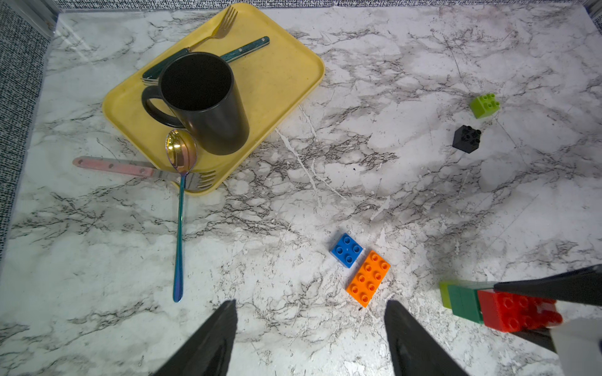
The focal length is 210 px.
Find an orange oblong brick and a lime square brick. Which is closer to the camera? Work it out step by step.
Orange oblong brick: pixel (371, 274), depth ≈ 27.7 cm
Lime square brick: pixel (486, 105), depth ≈ 35.4 cm
Comparison: 27.7 < 35.4
Closer: orange oblong brick
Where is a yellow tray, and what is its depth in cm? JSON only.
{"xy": [279, 73], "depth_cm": 35.2}
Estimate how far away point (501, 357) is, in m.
0.27
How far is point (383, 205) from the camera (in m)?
0.31
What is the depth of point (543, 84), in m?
0.41
